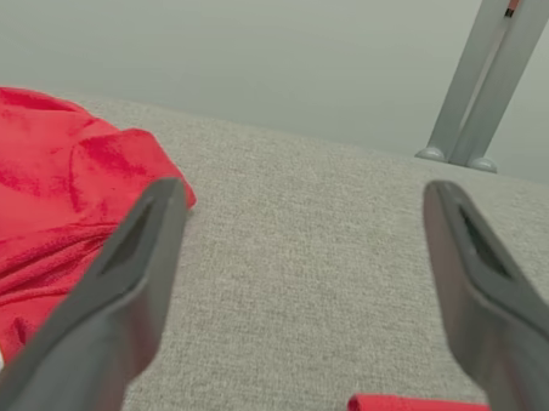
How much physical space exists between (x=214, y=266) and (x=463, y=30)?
1.683ft

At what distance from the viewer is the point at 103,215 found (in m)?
0.251

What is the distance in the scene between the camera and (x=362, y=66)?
70.0 cm

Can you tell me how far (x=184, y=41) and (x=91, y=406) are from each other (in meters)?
0.665

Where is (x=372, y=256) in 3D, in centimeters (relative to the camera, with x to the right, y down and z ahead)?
(5.1, 2.6, 31.5)

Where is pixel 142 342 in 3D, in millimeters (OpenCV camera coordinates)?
(-18, 19, 83)

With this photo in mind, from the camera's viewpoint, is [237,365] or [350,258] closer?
[237,365]

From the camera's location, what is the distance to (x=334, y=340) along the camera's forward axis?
26.2 cm

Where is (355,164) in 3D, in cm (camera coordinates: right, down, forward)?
(5.6, -2.9, 41.3)

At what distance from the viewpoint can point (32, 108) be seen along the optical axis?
0.347 m

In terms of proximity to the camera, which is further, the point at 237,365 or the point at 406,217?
the point at 406,217

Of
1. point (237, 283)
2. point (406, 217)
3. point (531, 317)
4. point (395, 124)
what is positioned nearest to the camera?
point (531, 317)

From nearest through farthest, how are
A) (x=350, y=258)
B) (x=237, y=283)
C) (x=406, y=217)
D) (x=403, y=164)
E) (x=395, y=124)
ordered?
(x=237, y=283), (x=350, y=258), (x=406, y=217), (x=403, y=164), (x=395, y=124)

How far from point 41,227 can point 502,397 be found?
0.201 meters

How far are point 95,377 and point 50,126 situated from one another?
0.273 m

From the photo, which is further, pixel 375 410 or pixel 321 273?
pixel 321 273

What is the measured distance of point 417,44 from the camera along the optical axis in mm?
684

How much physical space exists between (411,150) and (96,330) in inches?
28.32

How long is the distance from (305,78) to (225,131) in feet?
1.041

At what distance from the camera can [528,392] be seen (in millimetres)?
70

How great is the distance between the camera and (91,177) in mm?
269

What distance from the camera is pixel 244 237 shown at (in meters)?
0.307

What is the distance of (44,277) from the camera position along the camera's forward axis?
0.770ft
